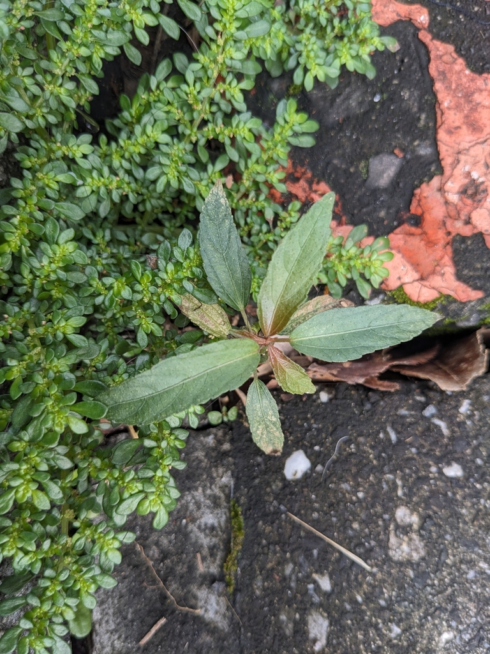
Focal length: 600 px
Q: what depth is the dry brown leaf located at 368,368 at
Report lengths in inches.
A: ~9.1 in
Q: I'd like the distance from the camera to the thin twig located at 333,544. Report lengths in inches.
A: ~8.4 in
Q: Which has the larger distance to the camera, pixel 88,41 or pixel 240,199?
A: Pixel 240,199
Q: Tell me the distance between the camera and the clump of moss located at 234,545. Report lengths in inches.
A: ~8.9 in
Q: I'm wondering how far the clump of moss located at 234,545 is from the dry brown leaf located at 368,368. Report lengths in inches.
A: ~3.3 in
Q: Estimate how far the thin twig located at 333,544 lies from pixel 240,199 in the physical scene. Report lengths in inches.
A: ~5.0 in
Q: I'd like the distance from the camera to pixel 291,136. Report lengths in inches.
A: ~8.0 in
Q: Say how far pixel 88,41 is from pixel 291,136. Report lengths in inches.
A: ~2.8 in
